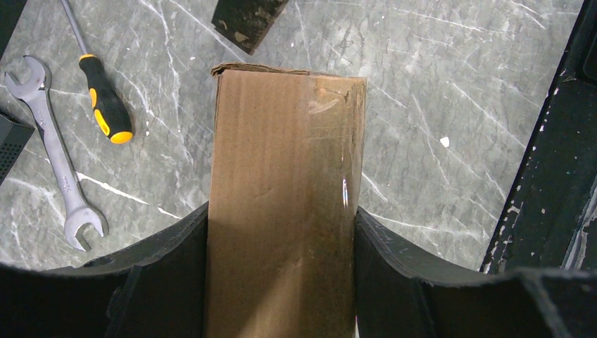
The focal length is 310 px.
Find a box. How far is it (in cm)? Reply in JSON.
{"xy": [291, 112], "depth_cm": 12.3}
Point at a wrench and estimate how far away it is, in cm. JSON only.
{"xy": [29, 91], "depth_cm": 32.9}
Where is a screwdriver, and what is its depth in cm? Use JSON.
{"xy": [110, 113], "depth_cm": 29.9}
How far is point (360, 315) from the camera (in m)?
0.115
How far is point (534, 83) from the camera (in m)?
0.291
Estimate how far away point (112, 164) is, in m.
0.324
